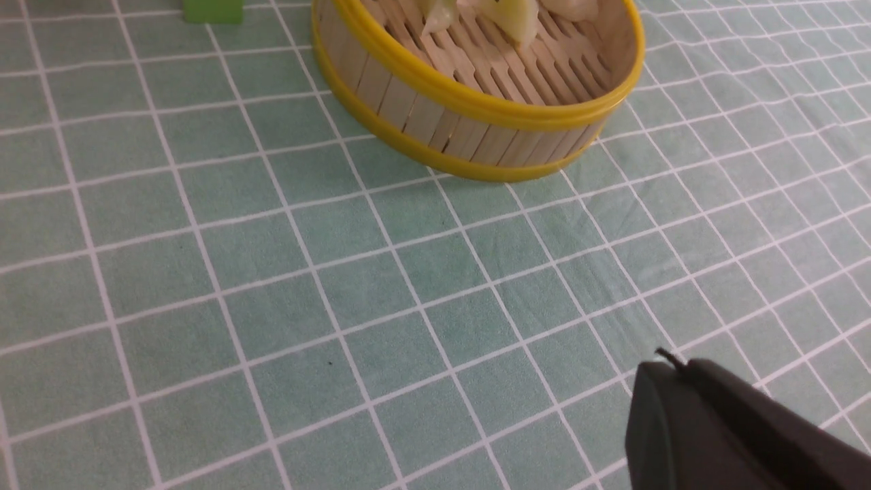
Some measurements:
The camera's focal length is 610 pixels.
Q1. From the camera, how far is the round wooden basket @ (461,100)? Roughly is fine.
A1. I'd estimate 34 cm.

